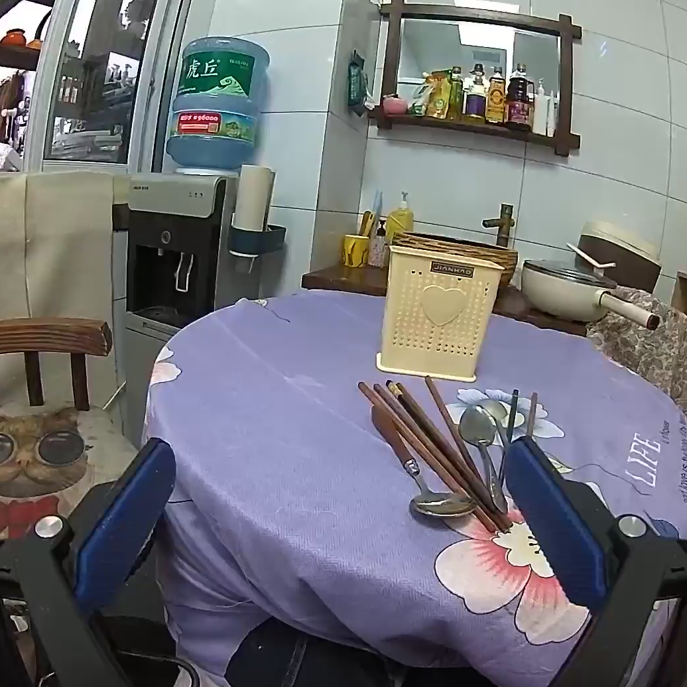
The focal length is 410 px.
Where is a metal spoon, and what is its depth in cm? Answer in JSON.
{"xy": [475, 424], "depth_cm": 38.5}
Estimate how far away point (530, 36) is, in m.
1.133
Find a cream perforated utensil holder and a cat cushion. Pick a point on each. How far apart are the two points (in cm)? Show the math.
Cream perforated utensil holder: at (438, 296), depth ≈ 48.6 cm
Cat cushion: at (14, 466), depth ≈ 34.5 cm
Difference across the image ≈ 54.1 cm
Depth difference = 48.6 - 34.5 = 14.1 cm
Total distance = sqrt(difference across the image^2 + depth difference^2) = sqrt(54.1^2 + 14.1^2) = 55.9 cm
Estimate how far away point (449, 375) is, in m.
0.517
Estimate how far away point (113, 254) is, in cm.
104.4
